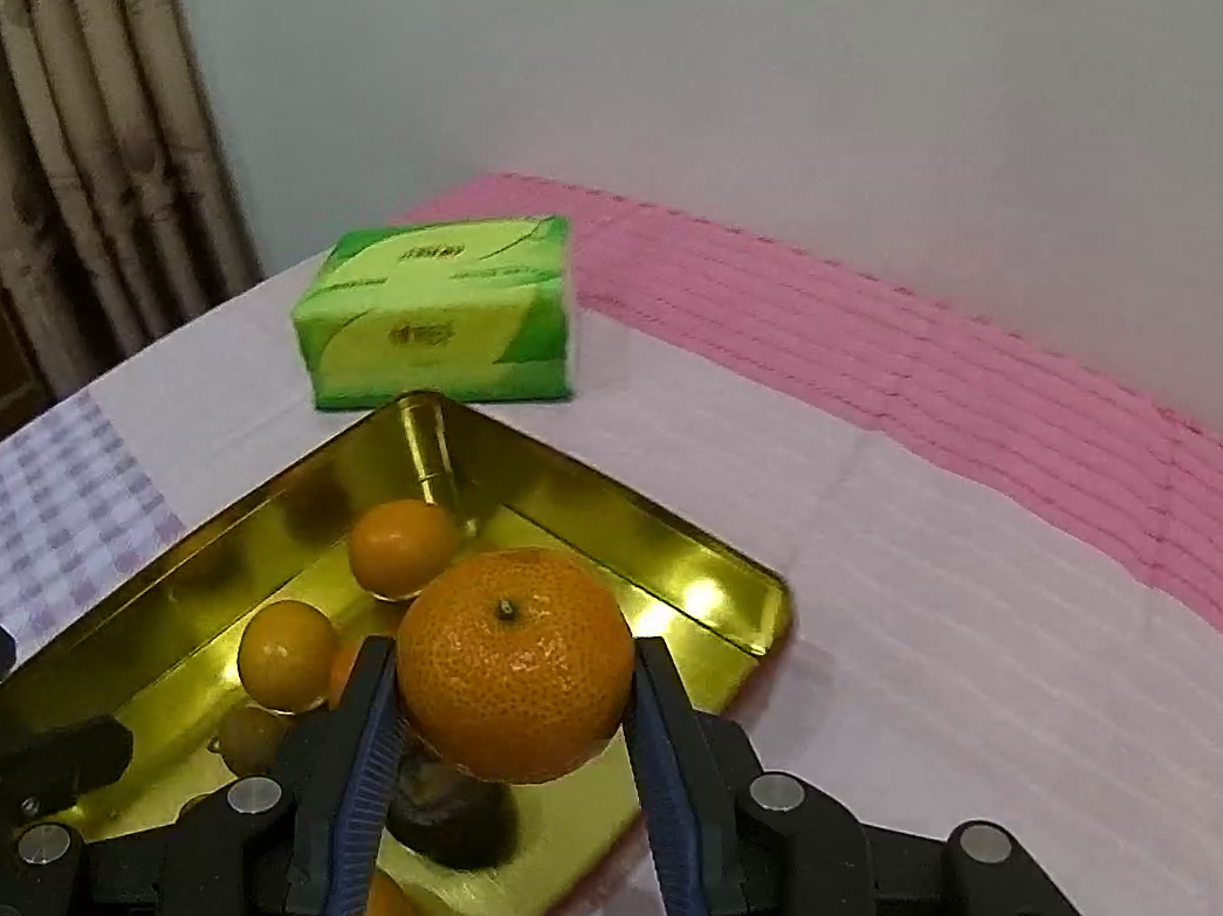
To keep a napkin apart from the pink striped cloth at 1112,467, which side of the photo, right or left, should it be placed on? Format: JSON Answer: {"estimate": "left"}
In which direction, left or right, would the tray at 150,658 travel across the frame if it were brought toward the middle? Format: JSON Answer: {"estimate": "right"}
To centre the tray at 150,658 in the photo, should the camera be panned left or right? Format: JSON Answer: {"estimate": "left"}
